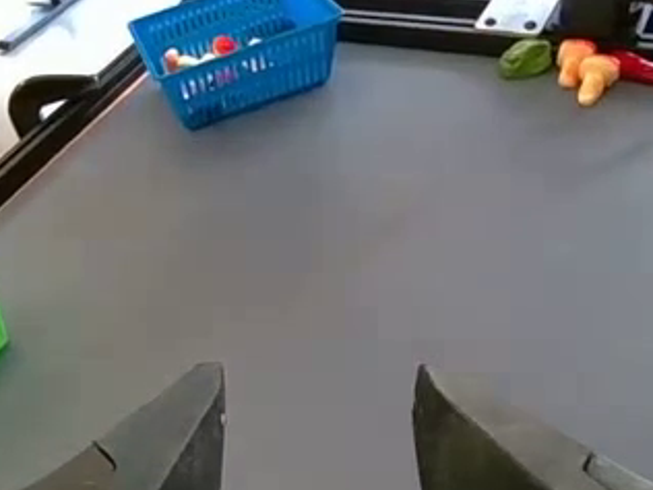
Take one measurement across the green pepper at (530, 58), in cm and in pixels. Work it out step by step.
Real size ≈ 3.8 cm
Endpoints: (501, 58), (552, 58)
Apparent size = 552 − 501 = 51 px
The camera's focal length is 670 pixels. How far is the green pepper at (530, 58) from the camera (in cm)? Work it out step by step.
Depth = focal length × real size ÷ apparent size = 670 × 3.8 ÷ 51 = 49.9 cm
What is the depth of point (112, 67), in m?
0.60
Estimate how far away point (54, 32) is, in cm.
286.4
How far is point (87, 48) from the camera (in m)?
2.70
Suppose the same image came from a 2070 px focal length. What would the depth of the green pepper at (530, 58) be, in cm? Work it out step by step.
Depth = focal length × real size ÷ apparent size = 2070 × 3.8 ÷ 51 = 154.2 cm
